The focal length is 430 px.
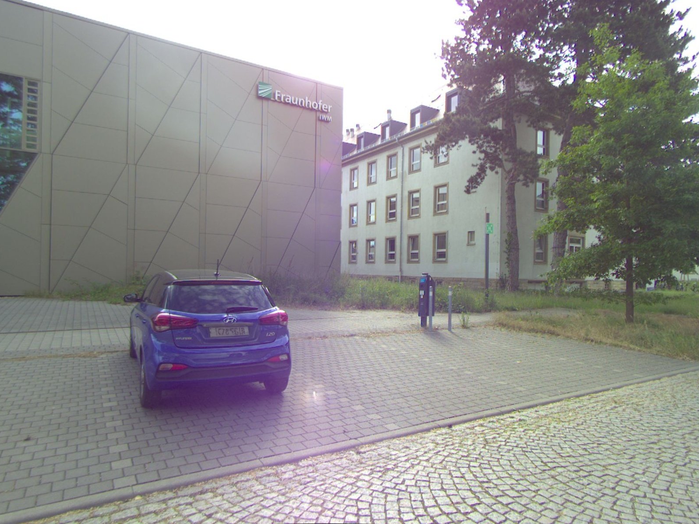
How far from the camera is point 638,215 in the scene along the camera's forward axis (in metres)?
11.3

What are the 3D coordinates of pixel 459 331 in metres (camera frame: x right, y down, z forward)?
(2.69, 1.64, 10.63)

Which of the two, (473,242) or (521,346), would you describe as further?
(473,242)

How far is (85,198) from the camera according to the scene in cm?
1549

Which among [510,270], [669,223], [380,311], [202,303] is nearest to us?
[202,303]

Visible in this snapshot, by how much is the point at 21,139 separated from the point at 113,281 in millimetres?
5638

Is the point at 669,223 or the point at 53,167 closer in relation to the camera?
the point at 669,223

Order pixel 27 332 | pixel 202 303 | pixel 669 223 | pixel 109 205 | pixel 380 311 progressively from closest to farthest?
pixel 202 303 → pixel 27 332 → pixel 669 223 → pixel 380 311 → pixel 109 205

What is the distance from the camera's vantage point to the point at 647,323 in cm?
1138

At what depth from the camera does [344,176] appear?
43332 mm

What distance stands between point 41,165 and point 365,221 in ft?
92.7

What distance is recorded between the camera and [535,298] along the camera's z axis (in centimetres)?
1825

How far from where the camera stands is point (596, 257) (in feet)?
39.0

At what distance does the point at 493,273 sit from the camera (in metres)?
28.1

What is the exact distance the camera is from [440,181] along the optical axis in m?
32.2

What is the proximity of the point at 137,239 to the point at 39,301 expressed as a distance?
4.67 meters

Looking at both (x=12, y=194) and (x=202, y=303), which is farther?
(x=12, y=194)

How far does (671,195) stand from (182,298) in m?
12.2

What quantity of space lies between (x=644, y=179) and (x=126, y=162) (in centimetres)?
1698

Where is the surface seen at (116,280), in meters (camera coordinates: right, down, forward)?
(-8.91, 0.69, 16.06)

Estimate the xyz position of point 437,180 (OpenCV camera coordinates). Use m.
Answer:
(6.55, -5.79, 32.34)

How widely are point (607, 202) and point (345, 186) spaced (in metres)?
32.1

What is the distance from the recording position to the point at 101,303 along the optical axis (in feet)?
41.3
